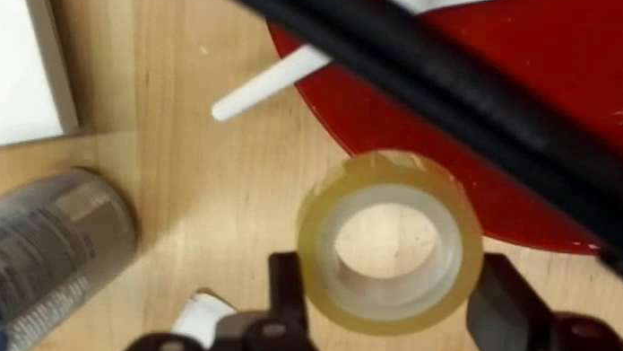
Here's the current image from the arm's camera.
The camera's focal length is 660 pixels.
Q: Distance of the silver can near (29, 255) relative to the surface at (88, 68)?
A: 10.5 centimetres
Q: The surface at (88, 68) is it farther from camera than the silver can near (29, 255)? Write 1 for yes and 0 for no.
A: 1
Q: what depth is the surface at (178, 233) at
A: 33.6 centimetres
